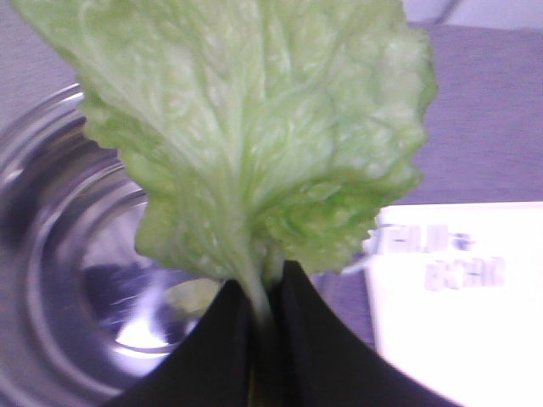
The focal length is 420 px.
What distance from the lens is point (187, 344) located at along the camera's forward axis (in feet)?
0.257

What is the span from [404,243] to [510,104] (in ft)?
0.837

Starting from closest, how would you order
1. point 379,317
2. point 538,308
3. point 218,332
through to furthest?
point 218,332
point 379,317
point 538,308

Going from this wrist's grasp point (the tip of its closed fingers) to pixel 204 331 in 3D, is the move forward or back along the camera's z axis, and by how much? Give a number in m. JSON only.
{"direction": "back", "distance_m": 0.038}

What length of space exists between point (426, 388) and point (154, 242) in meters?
0.078

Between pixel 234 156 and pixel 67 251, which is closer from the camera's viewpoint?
pixel 234 156

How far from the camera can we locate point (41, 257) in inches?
12.47

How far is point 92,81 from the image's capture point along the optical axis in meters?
0.103

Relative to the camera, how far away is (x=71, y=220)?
331 mm

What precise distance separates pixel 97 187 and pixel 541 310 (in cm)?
43.4

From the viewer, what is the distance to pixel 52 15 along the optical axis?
0.319ft

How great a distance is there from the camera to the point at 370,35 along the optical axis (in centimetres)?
10.7

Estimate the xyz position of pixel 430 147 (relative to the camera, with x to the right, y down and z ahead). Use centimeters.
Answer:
(19.5, -4.5, 48.6)

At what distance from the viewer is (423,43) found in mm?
111

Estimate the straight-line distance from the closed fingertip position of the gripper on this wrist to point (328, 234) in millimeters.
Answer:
27

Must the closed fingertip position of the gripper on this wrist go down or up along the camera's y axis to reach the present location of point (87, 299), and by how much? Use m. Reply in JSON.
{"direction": "down", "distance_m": 0.056}

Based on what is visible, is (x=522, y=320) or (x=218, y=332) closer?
(x=218, y=332)

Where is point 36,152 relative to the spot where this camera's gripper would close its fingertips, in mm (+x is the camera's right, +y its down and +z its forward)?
(-147, -52, 156)

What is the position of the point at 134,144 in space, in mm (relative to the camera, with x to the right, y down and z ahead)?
(-33, -11, 110)

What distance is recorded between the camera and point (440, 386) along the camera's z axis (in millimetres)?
378

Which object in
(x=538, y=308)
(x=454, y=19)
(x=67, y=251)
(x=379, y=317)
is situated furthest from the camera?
(x=454, y=19)

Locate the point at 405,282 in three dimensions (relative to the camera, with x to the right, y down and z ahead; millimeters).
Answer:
(140, 94, 412)

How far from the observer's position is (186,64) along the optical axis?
99 mm

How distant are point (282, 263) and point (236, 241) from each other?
0.056 ft

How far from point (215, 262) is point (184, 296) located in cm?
22.9

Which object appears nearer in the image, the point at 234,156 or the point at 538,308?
the point at 234,156

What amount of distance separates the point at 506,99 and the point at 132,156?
0.555 meters
